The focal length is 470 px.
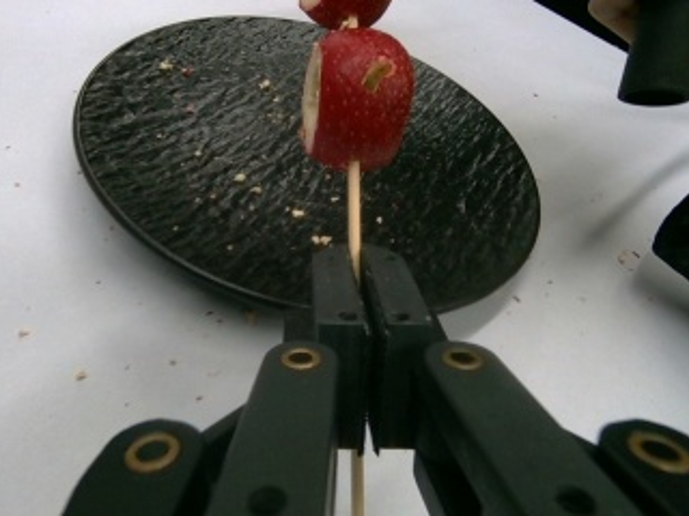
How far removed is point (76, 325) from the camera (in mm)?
144

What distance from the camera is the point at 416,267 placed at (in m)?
0.181

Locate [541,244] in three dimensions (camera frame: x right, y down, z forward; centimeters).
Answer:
(9.6, -0.7, 23.7)

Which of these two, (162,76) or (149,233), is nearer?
(149,233)

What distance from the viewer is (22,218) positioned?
0.164 metres

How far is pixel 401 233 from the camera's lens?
198mm

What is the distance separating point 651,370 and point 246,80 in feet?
0.749

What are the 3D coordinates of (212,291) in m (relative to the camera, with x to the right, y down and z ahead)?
(-0.048, 0.012, 0.167)

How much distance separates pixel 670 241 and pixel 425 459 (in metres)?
0.207

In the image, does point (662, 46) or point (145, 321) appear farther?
point (662, 46)

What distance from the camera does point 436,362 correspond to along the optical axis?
0.235 ft

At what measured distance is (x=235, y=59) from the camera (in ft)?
0.808

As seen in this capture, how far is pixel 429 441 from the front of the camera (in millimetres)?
74

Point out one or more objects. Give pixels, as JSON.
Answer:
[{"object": "thin pale wooden skewer", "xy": [352, 216]}]

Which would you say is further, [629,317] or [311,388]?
[629,317]

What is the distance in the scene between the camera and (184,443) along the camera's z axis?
0.057 metres

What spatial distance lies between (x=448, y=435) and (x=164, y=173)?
0.154 meters

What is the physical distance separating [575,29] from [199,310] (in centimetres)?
47.9
